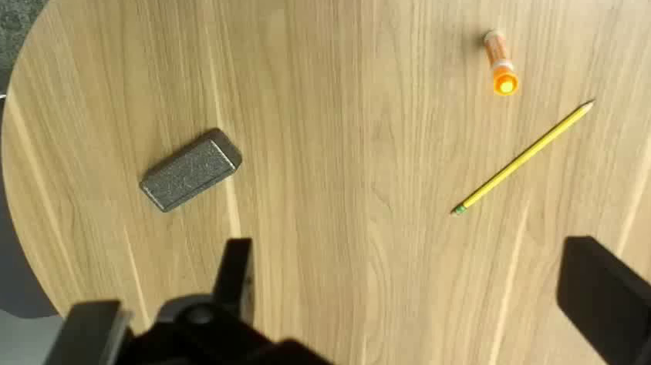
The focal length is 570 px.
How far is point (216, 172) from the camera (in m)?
0.654
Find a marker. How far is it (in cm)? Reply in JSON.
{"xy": [498, 62], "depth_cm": 49.8}
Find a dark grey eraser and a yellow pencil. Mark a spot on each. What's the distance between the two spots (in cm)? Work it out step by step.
Dark grey eraser: pixel (191, 172), depth ≈ 66.3 cm
Yellow pencil: pixel (524, 155), depth ≈ 59.3 cm
Offset across the image ≈ 36.4 cm
Depth offset = 66.3 - 59.3 = 7.0 cm
Total distance = √(offset across the image² + depth offset²) = √(36.4² + 7.0²) = 37.1 cm
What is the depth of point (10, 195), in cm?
79.0
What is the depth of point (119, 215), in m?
0.765
